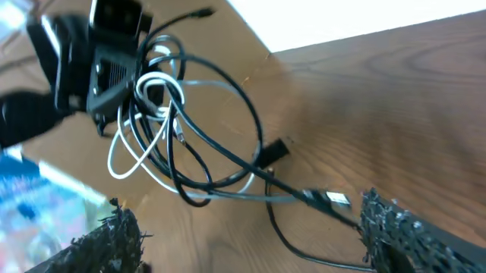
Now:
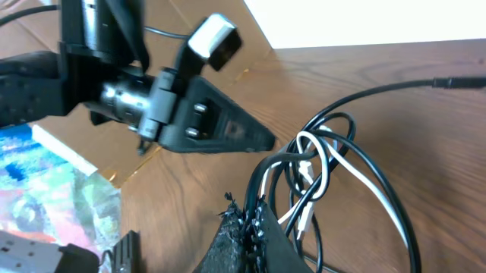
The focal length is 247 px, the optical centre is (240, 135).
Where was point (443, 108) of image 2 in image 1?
[468, 92]
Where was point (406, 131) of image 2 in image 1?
[427, 124]
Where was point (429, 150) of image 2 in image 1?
[460, 144]
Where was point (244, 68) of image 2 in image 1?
[245, 77]
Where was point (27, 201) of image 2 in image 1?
[42, 238]
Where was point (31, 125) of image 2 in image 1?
[37, 161]
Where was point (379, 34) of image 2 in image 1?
[380, 20]
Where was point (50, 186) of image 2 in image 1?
[62, 220]
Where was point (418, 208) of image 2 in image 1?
[457, 220]
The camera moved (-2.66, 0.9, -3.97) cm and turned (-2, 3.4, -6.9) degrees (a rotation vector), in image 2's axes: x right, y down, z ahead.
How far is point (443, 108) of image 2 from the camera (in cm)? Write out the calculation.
Same point in image 1: (468, 92)
Lens distortion: small
With the camera's turn undone = (468, 92) rotated by (2, -3.4, 6.9) degrees = (447, 111)
Shift in x = 447 - 443 = 4 px, too small to triangulate
Depth by eye ≈ 35.5 cm
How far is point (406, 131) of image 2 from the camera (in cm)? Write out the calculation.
Same point in image 1: (427, 124)
Lens distortion: small
With the camera's turn undone = (427, 124) rotated by (2, -3.4, 6.9) degrees = (406, 137)
Shift in y = 137 - 131 = 6 px, too small to triangulate
Depth by eye ≈ 36.4 cm
